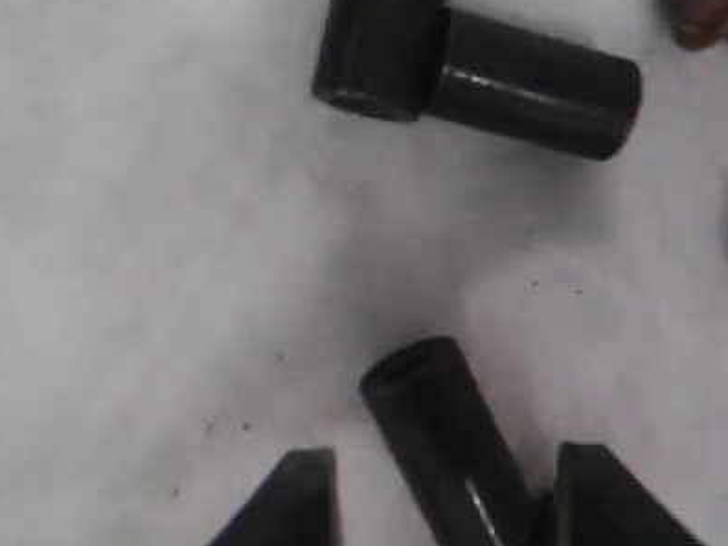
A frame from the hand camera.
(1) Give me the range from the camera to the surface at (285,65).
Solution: 13.4 cm
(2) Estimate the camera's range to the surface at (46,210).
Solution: 13.0 cm
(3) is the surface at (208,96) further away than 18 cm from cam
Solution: No
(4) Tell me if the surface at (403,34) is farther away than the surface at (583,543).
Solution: Yes
